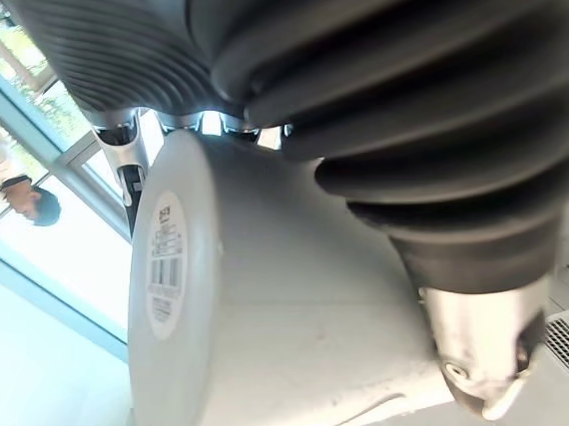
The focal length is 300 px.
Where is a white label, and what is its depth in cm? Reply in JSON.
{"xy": [168, 231], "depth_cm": 8.9}
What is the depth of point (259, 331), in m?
0.066
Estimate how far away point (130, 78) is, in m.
0.079
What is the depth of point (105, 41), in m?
0.067
